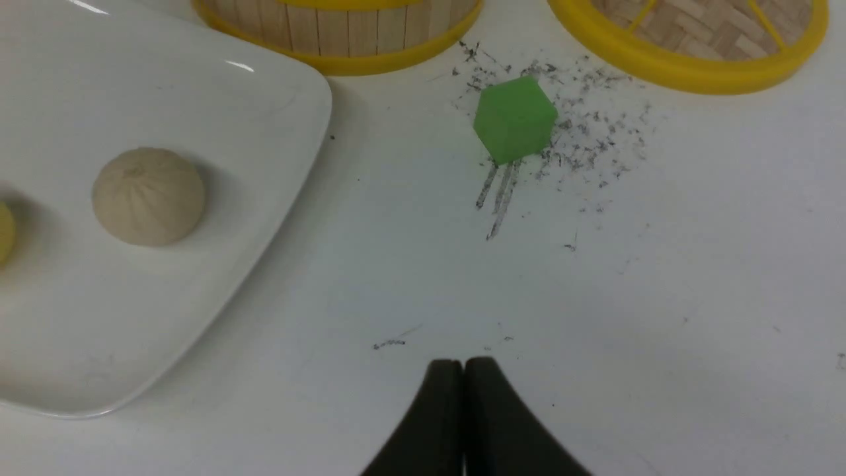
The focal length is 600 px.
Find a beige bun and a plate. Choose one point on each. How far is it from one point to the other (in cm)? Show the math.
Beige bun: at (148, 196), depth: about 28.8 cm
Plate: at (197, 99), depth: about 36.2 cm
Difference across the image: about 6.5 cm
Depth difference = 36.2 - 28.8 = 7.4 cm
Distance = sqrt(difference across the image^2 + depth difference^2) = sqrt(6.5^2 + 7.4^2) = 9.8 cm
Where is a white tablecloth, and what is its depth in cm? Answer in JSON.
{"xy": [595, 297], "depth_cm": 32.8}
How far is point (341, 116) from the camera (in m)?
0.374
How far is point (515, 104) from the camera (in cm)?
34.7
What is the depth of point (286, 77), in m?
0.361
